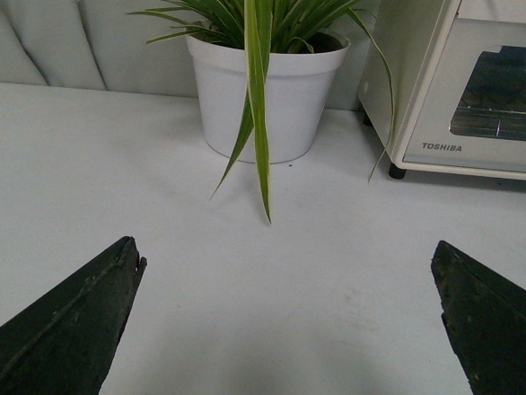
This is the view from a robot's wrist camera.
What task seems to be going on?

No clear task is visible; the gripper is open over an empty patch of white surface.

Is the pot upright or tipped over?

Upright

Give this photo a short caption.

Open gripper facing a potted plant

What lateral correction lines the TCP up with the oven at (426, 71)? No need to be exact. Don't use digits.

Six inches to the right

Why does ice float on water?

Ice floats because it is less dense than liquid water.

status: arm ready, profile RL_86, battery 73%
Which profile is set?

RL_86

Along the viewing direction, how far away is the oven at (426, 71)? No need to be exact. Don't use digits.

Twelve inches

